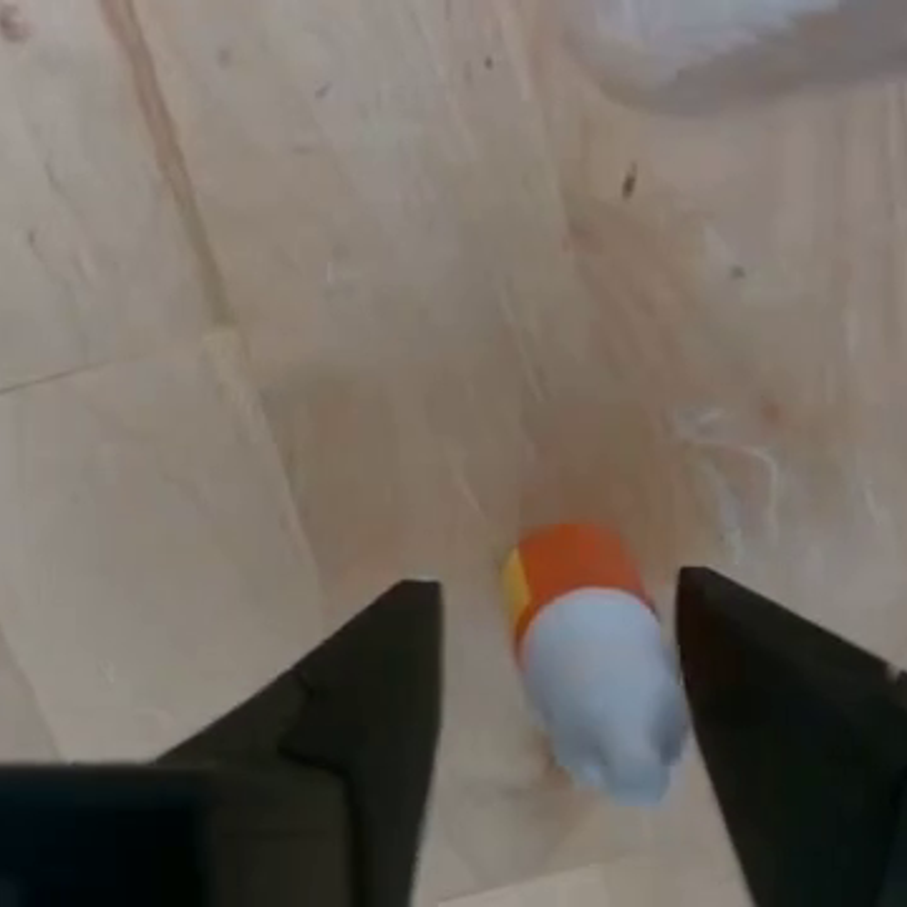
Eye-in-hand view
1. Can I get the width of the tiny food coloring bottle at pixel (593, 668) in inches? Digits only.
0.7
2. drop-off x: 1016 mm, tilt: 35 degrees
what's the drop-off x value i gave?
the drop-off x you gave is 1016 mm.
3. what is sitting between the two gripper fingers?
a small orange container with a whitish, tapered top is between the fingers.
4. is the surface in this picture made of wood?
yes, it looks like wood
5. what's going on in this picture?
a dark two-fingered gripper is reaching around a small container with a whitish top and an orange and yellow body on a light wooden surface.
